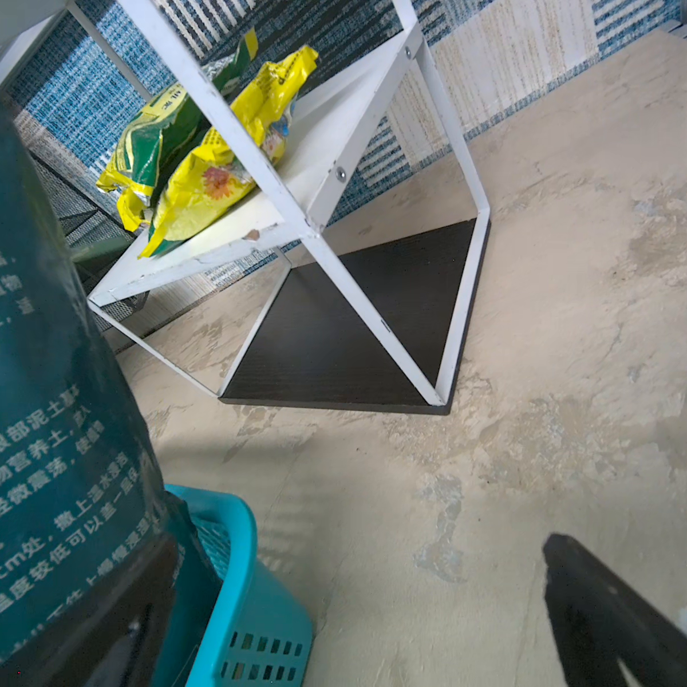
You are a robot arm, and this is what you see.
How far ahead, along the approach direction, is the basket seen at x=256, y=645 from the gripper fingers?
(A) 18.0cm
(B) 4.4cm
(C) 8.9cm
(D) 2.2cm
(B)
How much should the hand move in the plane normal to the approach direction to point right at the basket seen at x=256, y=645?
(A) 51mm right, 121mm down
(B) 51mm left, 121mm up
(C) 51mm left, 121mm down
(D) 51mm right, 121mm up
(C)
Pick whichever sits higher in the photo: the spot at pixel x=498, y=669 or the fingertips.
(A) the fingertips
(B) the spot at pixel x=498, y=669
(A)
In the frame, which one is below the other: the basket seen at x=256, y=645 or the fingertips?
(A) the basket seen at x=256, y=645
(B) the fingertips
(A)
